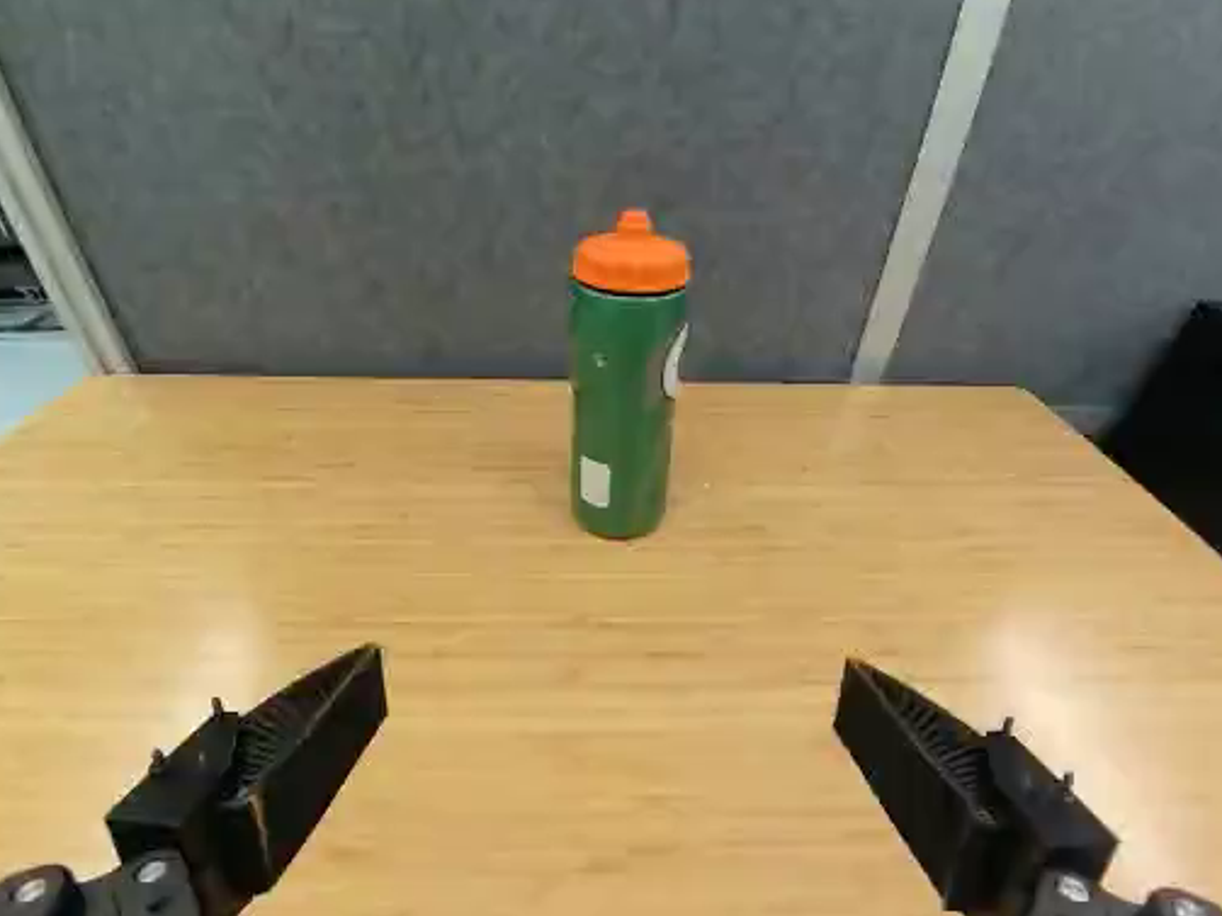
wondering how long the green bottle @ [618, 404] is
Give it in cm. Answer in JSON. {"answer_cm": 21}
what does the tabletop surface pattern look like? It has a light wood grain with thin streaks running across it.
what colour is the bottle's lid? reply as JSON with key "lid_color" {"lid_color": "orange"}
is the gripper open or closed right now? The gripper is open, with its two fingers spread wide apart.
